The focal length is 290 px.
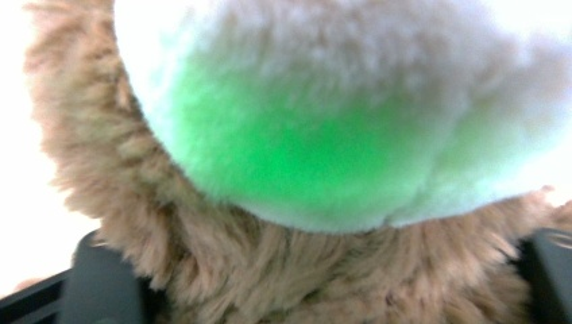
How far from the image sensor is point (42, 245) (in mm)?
117
